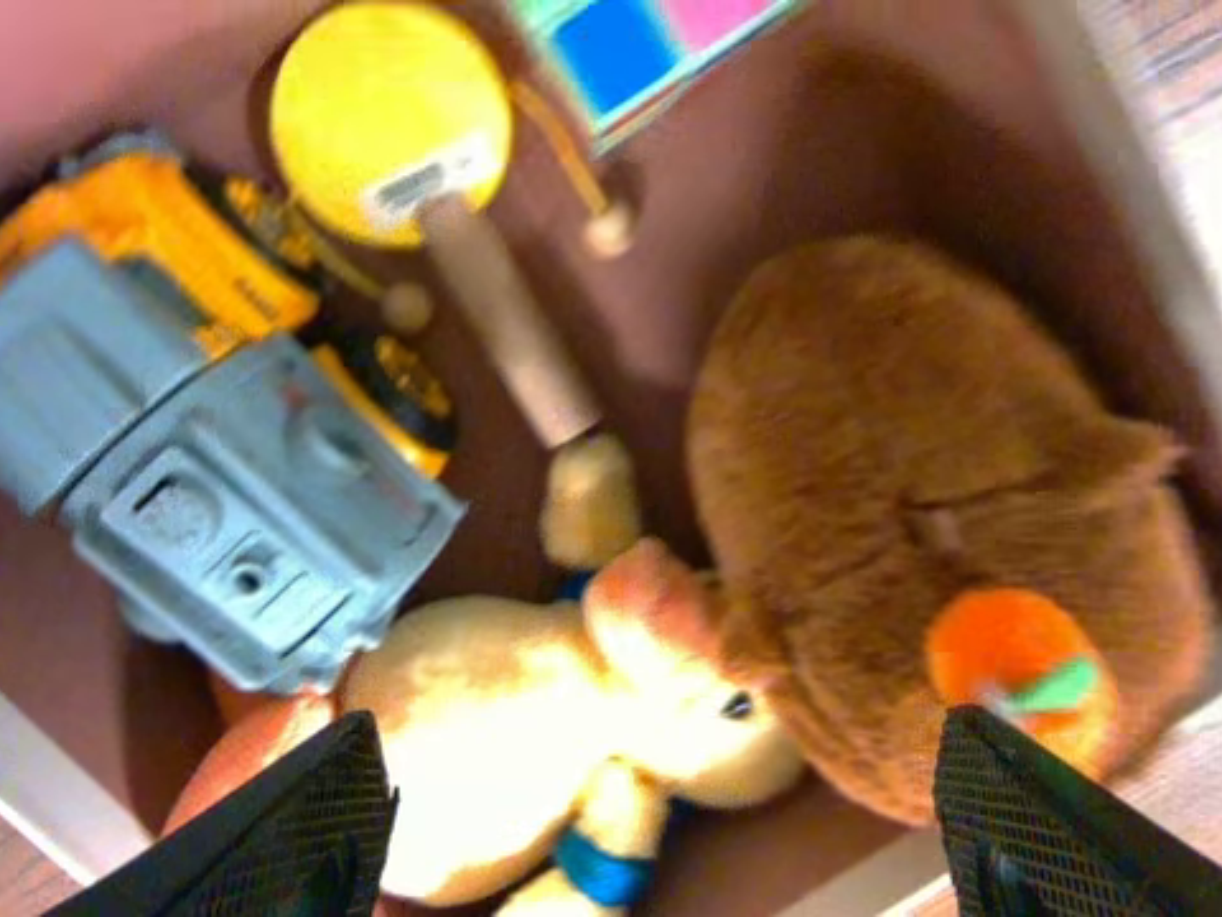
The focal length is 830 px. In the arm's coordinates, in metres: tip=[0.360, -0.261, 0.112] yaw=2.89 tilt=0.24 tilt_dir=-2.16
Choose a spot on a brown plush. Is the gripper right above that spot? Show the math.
Brown plush: pixel (920, 469)
Spot straight below the gripper: (637, 541)
Offset right in the picture ≈ 0.042 m
Offset up in the picture ≈ 0.024 m
Picture right, in the arm's axes = (cos(yaw), sin(yaw)) = (cos(2.89), sin(2.89)) = (-0.969, 0.249)
Picture up, in the arm's axes = (-sin(yaw), cos(yaw)) = (-0.249, -0.969)
Move = offset right · picture right + offset up · picture up = 0.042 · (-0.969, 0.249) + 0.024 · (-0.249, -0.969) = (-0.047, -0.013) m
Target = tip + move = (0.360, -0.261) + (-0.047, -0.013) = (0.313, -0.274) m
Distance to move = √((-0.047)² + (-0.013)²) = 0.049 m
Lined up (within 0.02 m)? 0.049 ≥ 0.02, so no
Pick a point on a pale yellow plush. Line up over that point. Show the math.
Pale yellow plush: pixel (553, 709)
Spot straight below the gripper: (637, 541)
Offset right in the picture ≈ -0.018 m
Offset up in the picture ≈ -0.036 m
Picture right, in the arm's axes = (cos(yaw), sin(yaw)) = (cos(2.89), sin(2.89)) = (-0.969, 0.249)
Picture up, in the arm's axes = (-sin(yaw), cos(yaw)) = (-0.249, -0.969)
Move = offset right · picture right + offset up · picture up = -0.018 · (-0.969, 0.249) + (-0.036) · (-0.249, -0.969) = (0.026, 0.030) m
Target = tip + move = (0.360, -0.261) + (0.026, 0.030) = (0.386, -0.231) m
Distance to move = √(0.026² + 0.030²) = 0.040 m
Lined up already (within 0.02 m)? 0.040 ≥ 0.02, so no
